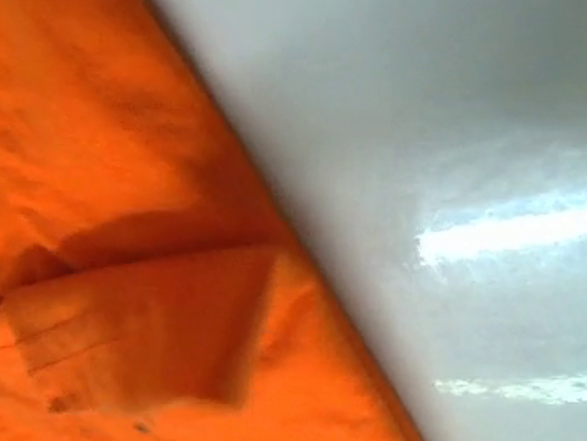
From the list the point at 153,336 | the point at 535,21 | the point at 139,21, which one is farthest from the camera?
the point at 153,336

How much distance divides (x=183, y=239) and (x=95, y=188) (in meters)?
0.019

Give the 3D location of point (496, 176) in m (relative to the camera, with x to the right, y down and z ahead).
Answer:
(0.028, -0.006, 0.103)

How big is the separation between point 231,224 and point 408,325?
0.125 feet

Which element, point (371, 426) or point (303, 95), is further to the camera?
point (371, 426)

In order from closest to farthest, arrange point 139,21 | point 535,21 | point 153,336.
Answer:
1. point 535,21
2. point 139,21
3. point 153,336

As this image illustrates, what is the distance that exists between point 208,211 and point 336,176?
0.082 ft

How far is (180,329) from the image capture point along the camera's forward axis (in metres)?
0.126

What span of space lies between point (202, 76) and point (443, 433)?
0.091 meters

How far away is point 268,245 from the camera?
4.81 inches

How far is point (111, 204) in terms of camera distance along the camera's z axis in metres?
0.130

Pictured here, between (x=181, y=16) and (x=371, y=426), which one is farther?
(x=371, y=426)

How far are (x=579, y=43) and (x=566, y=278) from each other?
0.125ft

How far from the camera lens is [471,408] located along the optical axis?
14.1 centimetres

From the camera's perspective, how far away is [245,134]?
11.6 centimetres

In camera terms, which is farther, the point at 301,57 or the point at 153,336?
the point at 153,336

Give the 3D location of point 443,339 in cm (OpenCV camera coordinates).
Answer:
(2.7, 2.2, 13.0)

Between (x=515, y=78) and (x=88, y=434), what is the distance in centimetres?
17.7

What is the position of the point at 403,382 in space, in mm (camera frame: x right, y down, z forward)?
(22, 33, 144)

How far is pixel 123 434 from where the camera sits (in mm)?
201

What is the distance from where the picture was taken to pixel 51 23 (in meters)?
0.112

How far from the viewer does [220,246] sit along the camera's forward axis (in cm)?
12.9

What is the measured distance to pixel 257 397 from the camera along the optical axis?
5.97 inches
